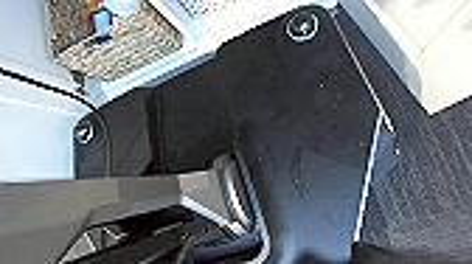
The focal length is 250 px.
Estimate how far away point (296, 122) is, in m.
0.42
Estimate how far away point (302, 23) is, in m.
0.45
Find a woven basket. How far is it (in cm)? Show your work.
Position in the image: (147, 37)
Opposite edges: (51, 40), (181, 40)
Size in the image = 181 − 51 = 130 px
Physical size ≈ 36.7 cm
Depth = focal length × physical size / size in the image = 250 × 36.7 / 130 = 70.6 cm
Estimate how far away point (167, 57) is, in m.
0.78
